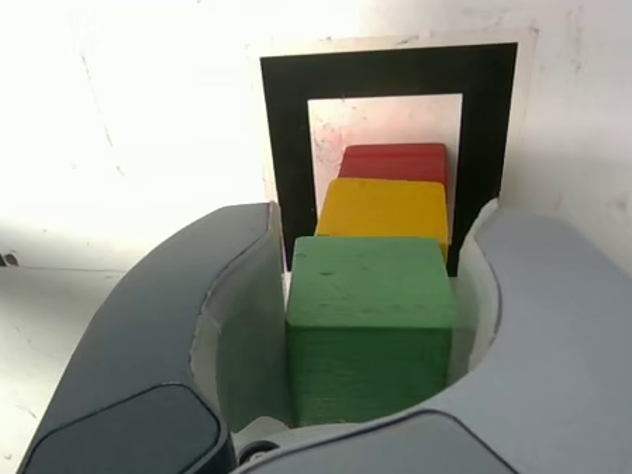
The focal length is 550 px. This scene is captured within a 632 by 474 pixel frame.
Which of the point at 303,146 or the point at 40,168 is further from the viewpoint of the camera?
the point at 40,168

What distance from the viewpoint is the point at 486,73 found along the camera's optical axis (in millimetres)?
214

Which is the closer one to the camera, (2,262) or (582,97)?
(582,97)

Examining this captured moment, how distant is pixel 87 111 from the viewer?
0.812 ft

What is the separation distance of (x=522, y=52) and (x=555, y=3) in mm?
18

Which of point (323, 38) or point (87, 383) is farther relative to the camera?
point (323, 38)

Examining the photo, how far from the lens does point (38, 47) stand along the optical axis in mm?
234

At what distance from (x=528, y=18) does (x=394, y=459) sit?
18.8cm

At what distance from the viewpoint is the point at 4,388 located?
37.6 centimetres

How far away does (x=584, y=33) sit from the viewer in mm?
202

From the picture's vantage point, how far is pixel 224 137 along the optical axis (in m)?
0.24

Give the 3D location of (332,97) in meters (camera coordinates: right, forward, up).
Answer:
(0.007, 0.228, 0.057)

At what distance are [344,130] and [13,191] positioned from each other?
6.99 inches

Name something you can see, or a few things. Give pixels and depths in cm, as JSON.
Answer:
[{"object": "yellow cube", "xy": [384, 210], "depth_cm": 18.3}]

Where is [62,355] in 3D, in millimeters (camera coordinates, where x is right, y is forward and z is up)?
(-165, 345, -77)

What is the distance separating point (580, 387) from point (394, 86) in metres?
0.17

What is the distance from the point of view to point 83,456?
0.07 meters

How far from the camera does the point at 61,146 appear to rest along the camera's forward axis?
0.26 meters
